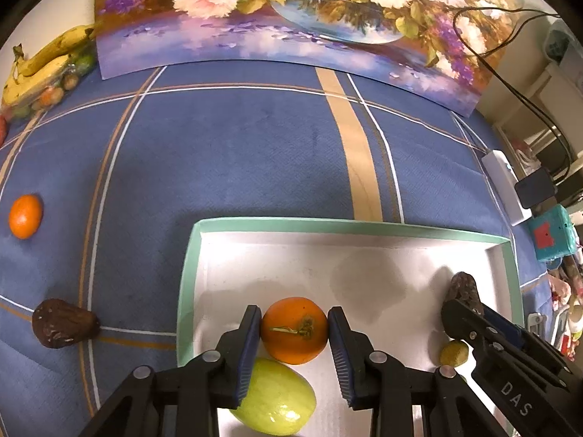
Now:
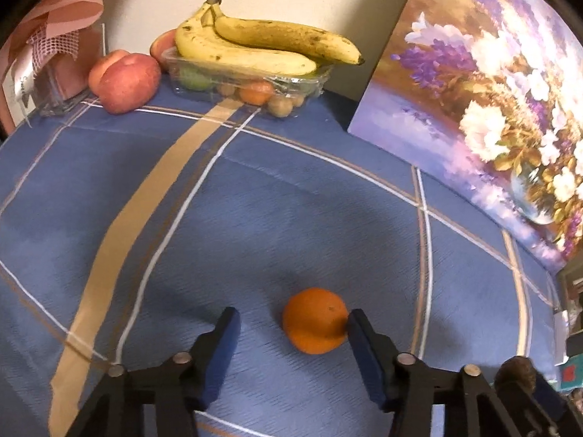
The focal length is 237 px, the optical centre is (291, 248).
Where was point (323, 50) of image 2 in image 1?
[65, 45]
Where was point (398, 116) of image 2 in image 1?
[126, 43]
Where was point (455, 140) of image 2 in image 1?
[179, 22]
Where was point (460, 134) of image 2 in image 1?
[181, 14]
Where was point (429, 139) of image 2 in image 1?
[157, 39]
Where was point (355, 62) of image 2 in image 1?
[85, 35]
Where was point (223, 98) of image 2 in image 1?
[36, 112]
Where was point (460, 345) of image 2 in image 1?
[163, 190]
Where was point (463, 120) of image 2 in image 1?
[175, 4]
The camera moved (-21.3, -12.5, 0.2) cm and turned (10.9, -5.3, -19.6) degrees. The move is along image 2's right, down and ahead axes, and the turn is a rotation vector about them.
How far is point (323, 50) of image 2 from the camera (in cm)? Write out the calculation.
Same point in image 1: (65, 45)
Lens distortion: too large to triangulate
Depth by eye ≈ 17.4 cm
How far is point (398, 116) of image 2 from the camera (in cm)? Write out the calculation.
Same point in image 1: (126, 43)
Lens distortion: too large to triangulate
Depth by eye ≈ 20.9 cm
